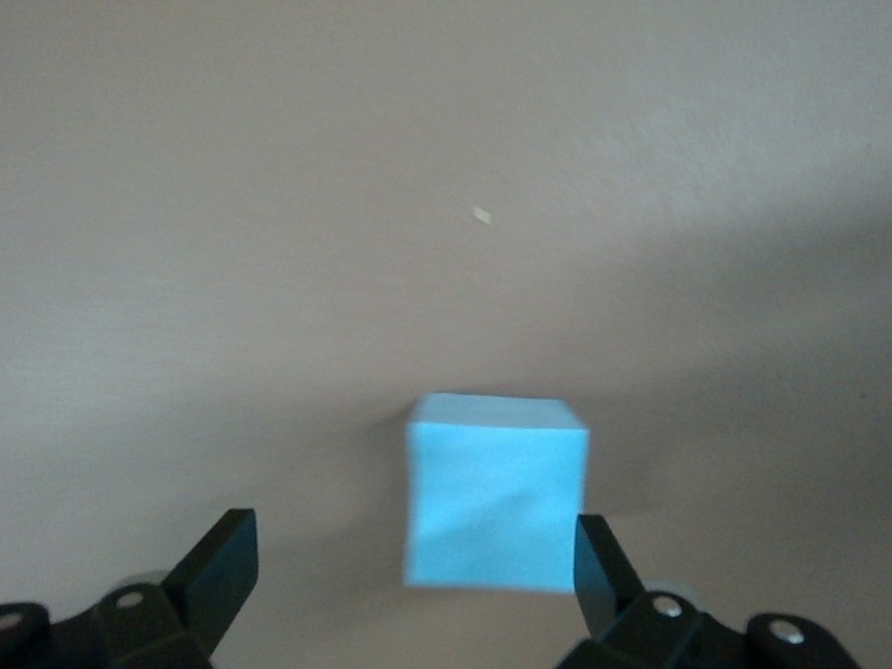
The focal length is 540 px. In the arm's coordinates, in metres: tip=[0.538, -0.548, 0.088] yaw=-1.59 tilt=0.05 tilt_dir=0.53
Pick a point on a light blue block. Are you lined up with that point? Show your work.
Light blue block: at (495, 492)
Where the gripper would land: (423, 513)
Gap right in the image ≈ 0.025 m
Gap up in the image ≈ 0.007 m
Image right, in the arm's axes = (cos(yaw), sin(yaw)) = (cos(-1.59), sin(-1.59)) = (-0.019, -1.000)
Image up, in the arm's axes = (-sin(yaw), cos(yaw)) = (1.000, -0.019)
Move = gap right * image right + gap up * image up = 0.025 * (-0.019, -1.000) + 0.007 * (1.000, -0.019) = (0.007, -0.025) m
Target = tip + move = (0.538, -0.548) + (0.007, -0.025) = (0.545, -0.573) m
Length of the move = sqrt(0.007^2 + (-0.025)^2) = 0.026 m
Lined up (within 0.02 m)? 0.026 >= 0.02, so no
